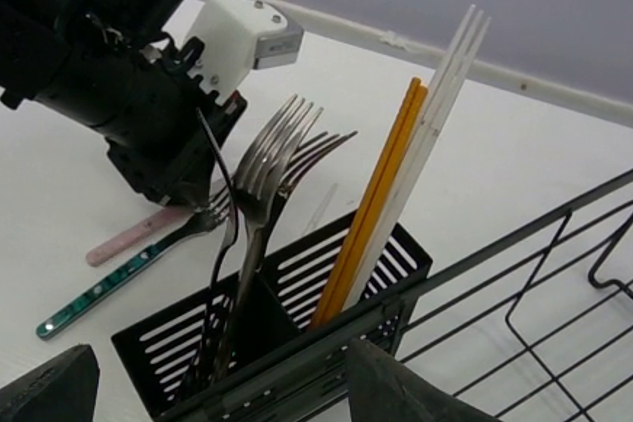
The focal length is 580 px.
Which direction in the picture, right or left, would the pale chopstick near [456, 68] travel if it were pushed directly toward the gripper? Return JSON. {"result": "left"}
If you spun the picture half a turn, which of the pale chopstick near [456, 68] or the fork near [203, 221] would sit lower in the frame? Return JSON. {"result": "the pale chopstick"}
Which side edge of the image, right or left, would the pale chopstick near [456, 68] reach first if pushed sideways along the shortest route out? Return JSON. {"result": "right"}
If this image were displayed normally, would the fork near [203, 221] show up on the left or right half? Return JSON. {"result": "left"}
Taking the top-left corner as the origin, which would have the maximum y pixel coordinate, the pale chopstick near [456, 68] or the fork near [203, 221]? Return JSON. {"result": "the fork"}
